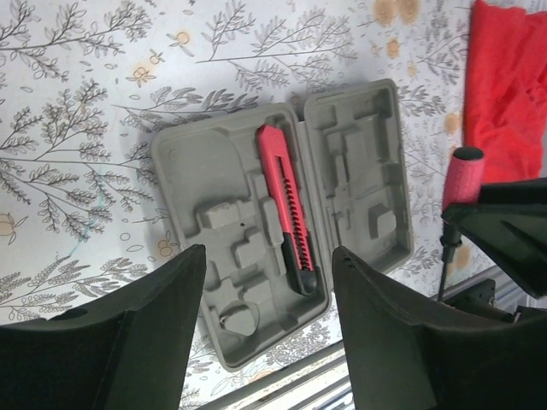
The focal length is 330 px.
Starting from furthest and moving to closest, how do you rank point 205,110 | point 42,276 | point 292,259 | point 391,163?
point 391,163
point 292,259
point 205,110
point 42,276

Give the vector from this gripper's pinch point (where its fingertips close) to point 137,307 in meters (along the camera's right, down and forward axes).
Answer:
(-0.029, 0.005, -0.071)

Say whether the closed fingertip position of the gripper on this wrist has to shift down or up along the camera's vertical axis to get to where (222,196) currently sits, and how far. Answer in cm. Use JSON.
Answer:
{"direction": "up", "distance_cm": 2.9}

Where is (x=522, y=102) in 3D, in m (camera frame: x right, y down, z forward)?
(0.351, -0.151, 0.466)

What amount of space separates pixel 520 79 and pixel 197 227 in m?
0.498

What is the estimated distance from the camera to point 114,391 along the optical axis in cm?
6.7

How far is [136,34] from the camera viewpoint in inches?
8.83

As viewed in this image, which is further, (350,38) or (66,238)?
(350,38)

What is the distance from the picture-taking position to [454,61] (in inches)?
16.59

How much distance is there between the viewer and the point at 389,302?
8.2 centimetres

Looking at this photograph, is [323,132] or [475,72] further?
[475,72]

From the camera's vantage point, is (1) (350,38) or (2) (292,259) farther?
(1) (350,38)

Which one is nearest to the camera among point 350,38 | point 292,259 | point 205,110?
point 205,110

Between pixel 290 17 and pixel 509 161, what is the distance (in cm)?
38.2

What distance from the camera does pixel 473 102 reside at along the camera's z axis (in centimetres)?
43.7

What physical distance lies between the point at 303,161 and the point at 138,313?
22.5 cm

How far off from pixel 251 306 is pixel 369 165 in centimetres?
18.8

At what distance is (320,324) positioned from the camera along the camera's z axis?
13.99 inches

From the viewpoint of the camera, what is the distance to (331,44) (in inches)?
12.33

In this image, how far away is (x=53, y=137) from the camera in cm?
20.7

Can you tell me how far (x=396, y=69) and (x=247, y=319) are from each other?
30.6 cm

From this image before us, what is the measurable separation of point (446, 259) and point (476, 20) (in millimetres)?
347

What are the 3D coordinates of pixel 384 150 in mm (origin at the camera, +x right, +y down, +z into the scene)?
(115, -61, 348)

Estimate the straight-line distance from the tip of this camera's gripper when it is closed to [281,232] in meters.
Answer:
0.143

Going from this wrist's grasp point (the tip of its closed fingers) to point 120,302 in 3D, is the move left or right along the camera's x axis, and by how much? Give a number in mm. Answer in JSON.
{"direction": "left", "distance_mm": 35}

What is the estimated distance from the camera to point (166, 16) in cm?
23.3

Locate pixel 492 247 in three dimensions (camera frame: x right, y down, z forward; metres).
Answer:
(0.148, 0.026, 0.224)
